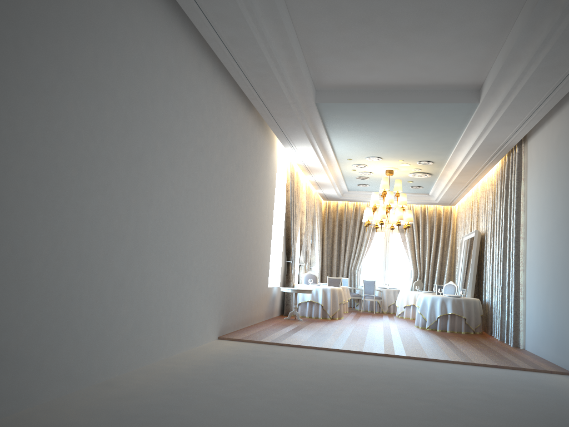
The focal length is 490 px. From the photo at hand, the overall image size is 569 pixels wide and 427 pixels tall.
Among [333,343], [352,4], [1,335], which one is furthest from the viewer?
[333,343]

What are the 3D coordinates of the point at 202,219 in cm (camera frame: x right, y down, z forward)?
(-120, 9, 721)

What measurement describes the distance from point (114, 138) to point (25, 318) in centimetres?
189

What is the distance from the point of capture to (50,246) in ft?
13.0

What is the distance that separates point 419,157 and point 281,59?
21.5 feet

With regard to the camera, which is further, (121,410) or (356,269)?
(356,269)

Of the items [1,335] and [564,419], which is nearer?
[1,335]

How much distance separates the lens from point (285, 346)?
7.90 meters

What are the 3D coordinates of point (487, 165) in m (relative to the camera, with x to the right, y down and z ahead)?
(4.92, -1.16, 11.93)

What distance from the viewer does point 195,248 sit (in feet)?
22.9

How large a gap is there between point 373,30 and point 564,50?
2396 millimetres

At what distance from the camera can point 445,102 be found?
8757mm

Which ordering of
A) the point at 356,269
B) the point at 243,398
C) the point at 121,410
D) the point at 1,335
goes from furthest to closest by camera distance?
the point at 356,269 → the point at 243,398 → the point at 121,410 → the point at 1,335

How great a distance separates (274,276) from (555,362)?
6935 millimetres

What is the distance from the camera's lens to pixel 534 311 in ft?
29.6

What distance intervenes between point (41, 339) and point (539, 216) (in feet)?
27.5

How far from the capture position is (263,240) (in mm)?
10903

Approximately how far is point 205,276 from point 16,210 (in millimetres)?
4066

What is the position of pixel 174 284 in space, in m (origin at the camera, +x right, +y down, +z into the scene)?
(-1.42, 0.91, 6.33)

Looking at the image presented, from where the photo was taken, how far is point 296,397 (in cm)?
472

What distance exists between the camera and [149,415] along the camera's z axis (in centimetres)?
383

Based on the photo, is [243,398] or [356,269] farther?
[356,269]

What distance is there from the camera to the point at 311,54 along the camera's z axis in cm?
775
